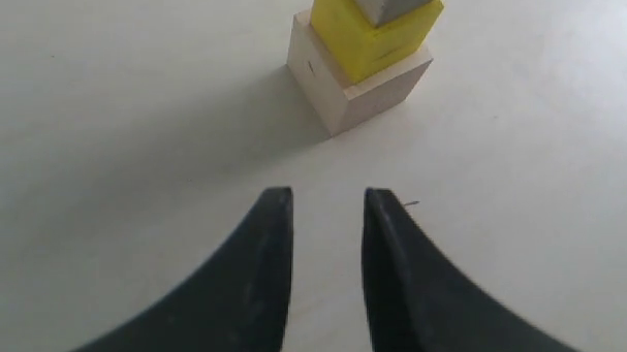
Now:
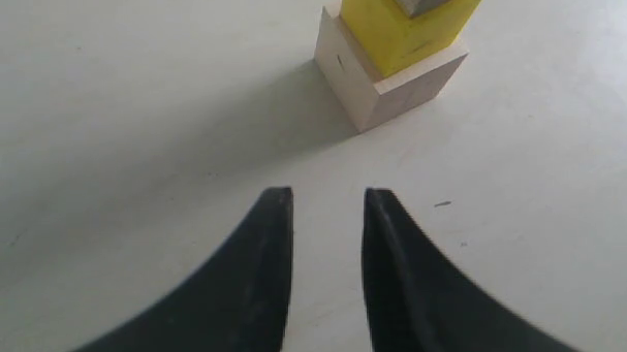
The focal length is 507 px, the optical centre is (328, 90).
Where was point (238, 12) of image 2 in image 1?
[212, 19]
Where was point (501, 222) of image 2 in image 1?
[467, 220]
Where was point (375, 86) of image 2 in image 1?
[345, 92]
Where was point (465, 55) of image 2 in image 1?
[430, 60]
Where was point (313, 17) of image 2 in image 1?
[286, 23]
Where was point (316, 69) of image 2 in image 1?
[289, 75]
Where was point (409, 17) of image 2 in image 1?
[374, 26]
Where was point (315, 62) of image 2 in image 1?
[288, 68]
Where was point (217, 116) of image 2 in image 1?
[192, 122]
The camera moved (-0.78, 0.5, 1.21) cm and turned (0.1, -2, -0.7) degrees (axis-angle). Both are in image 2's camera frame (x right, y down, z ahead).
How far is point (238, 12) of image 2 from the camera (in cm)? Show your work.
Same point in image 1: (212, 19)
Lens distortion: small
Corrected for the turn = (212, 19) rotated by (-0.1, 2, 0.7) degrees = (231, 19)
Parallax in x = 231 - 238 = -7 px, too small to triangulate
Depth by eye ≈ 45.7 cm
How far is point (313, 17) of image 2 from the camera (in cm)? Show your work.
Same point in image 1: (286, 23)
Lens distortion: small
Corrected for the turn = (286, 23) rotated by (-0.1, 2, 0.7) degrees = (305, 24)
Parallax in x = 305 - 313 = -8 px, too small to triangulate
Depth by eye ≈ 46.3 cm
